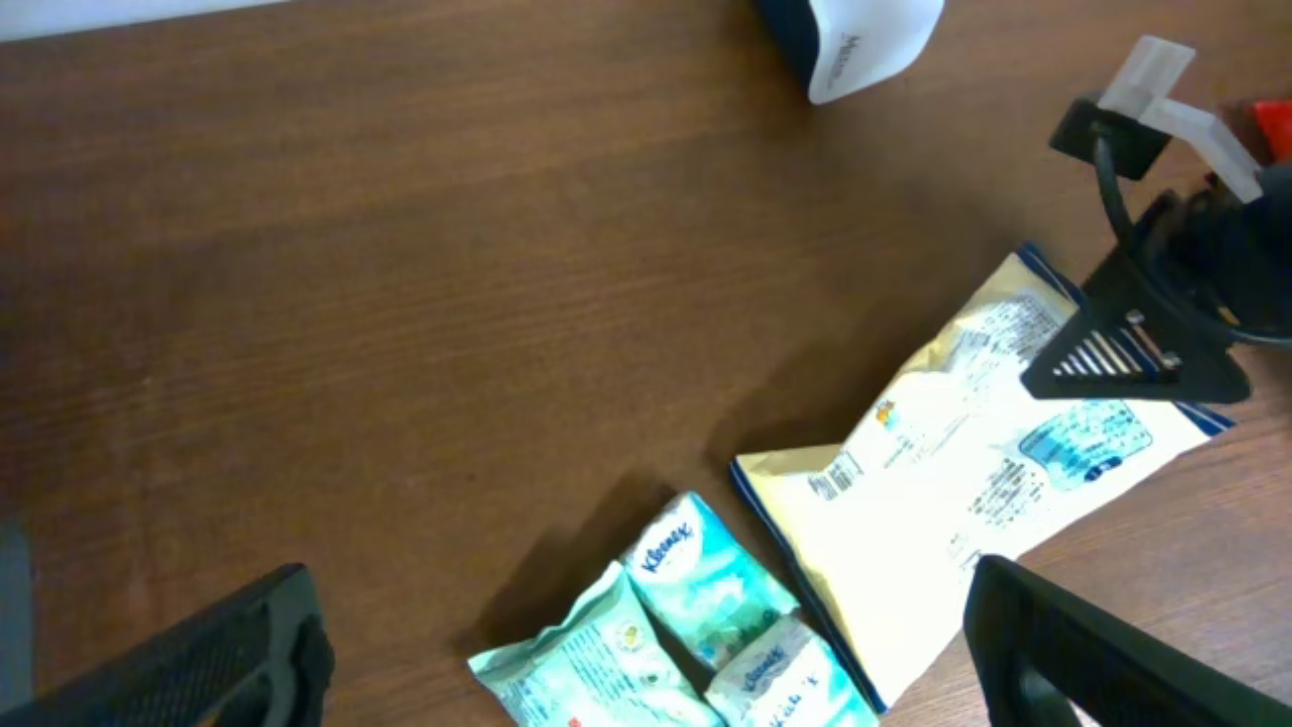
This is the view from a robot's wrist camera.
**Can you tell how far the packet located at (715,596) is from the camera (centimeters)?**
30.1 centimeters.

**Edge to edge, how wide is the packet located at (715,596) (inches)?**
1.9 inches.

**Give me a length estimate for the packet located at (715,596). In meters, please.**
0.070 meters.

